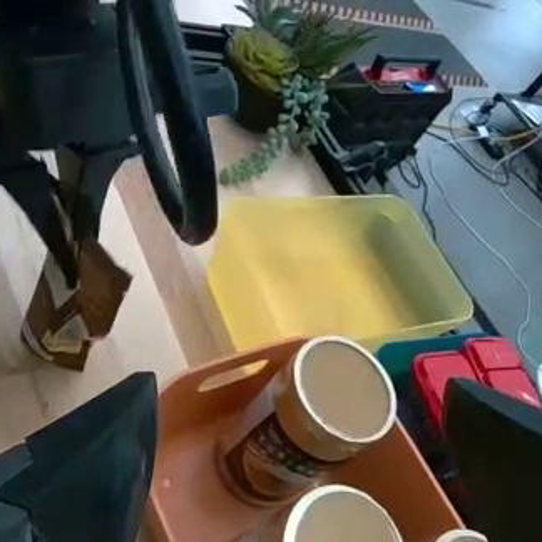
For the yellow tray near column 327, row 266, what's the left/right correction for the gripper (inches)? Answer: right by 2.1
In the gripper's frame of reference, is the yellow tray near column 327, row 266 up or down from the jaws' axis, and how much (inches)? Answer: down by 3.4
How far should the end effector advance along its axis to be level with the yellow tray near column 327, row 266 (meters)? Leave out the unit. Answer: 0.374
